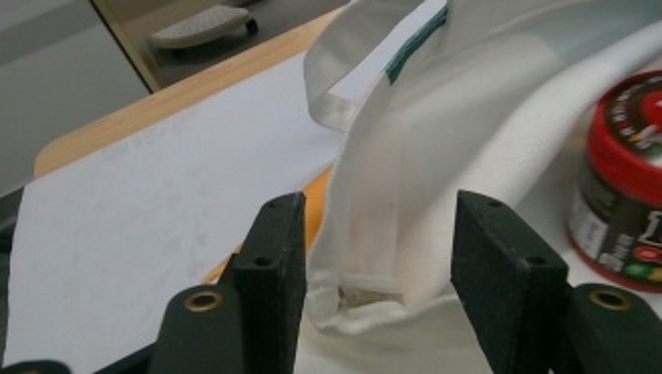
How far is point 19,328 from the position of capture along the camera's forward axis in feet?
0.859

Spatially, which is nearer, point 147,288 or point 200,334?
point 200,334

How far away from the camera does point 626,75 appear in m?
0.182

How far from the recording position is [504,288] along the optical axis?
76 mm

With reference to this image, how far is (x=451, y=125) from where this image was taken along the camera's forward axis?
19.6 centimetres

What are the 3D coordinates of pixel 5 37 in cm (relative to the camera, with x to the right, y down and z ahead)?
(-81.9, -37.6, 111.5)

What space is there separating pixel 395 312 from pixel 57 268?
0.250m

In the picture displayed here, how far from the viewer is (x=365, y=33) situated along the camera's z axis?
0.648 feet

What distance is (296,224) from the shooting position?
9.2 cm

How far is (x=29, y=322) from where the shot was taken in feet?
0.863

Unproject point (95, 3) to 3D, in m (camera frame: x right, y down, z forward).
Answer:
(-0.623, -0.487, 1.176)

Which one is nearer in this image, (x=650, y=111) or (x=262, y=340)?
(x=262, y=340)

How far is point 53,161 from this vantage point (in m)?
0.409

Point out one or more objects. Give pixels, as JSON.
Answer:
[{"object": "bag", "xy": [431, 113]}]

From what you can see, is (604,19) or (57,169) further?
(57,169)

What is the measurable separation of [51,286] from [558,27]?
0.326 meters

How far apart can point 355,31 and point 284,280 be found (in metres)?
0.150

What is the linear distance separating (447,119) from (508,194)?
0.155 ft
